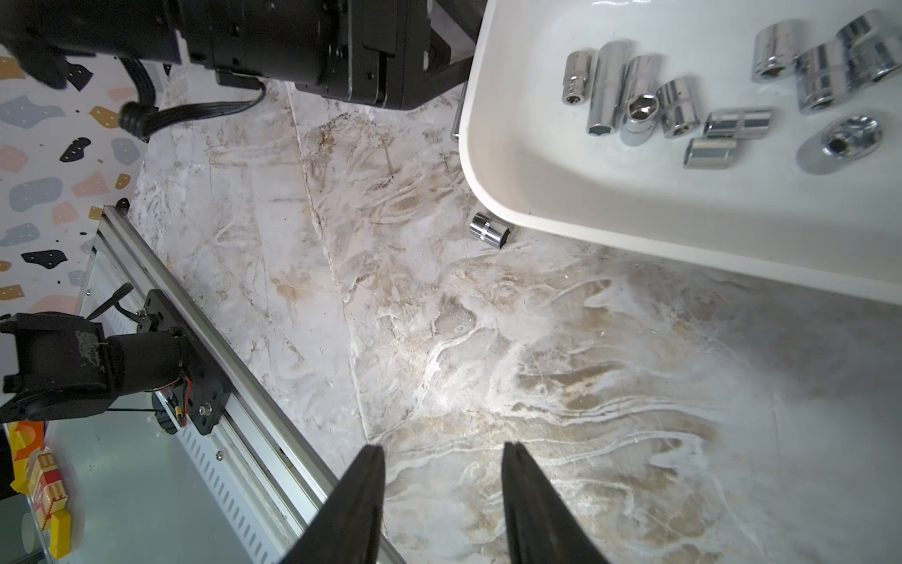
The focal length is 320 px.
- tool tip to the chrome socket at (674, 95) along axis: 14.8 centimetres
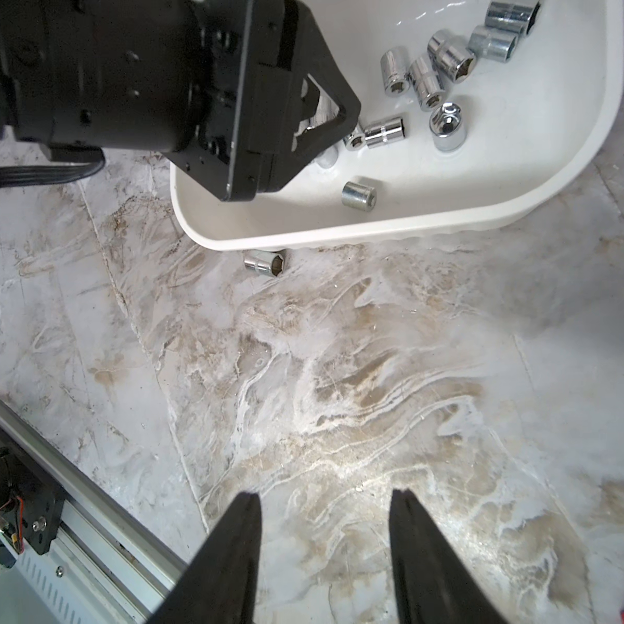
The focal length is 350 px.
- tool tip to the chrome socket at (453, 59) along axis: 19.0 centimetres
